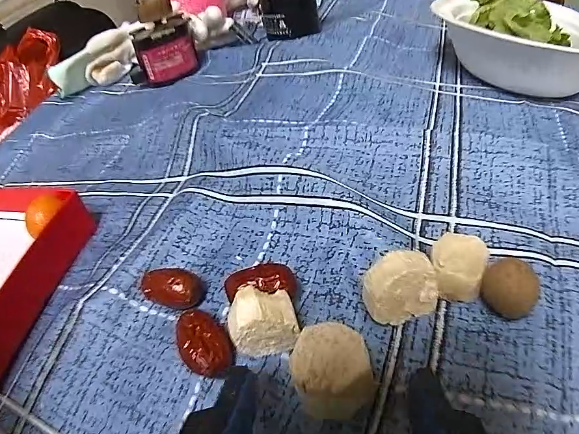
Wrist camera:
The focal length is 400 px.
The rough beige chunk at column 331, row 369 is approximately 2.5 centimeters in width.
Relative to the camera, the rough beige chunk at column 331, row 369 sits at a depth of 12.1 centimeters.
